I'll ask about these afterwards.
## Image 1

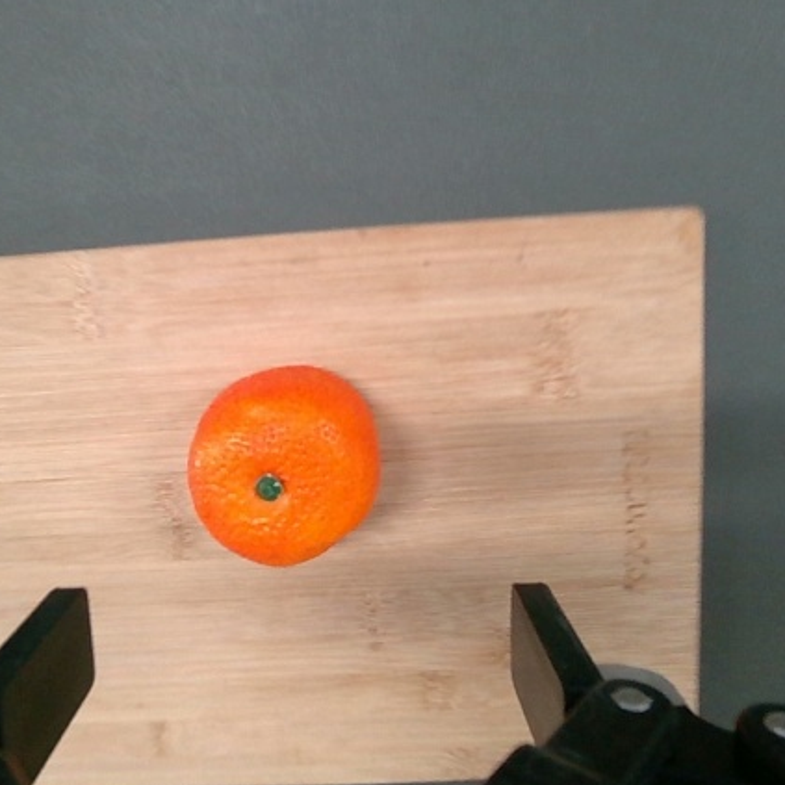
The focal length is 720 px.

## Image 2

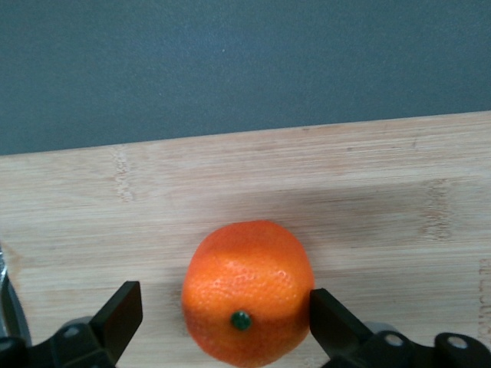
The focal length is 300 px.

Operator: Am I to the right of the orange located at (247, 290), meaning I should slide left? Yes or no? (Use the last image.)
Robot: no
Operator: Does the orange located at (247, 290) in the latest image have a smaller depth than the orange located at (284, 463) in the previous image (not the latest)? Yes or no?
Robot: yes
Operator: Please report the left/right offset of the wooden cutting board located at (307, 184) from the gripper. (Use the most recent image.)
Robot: right 4.5 cm
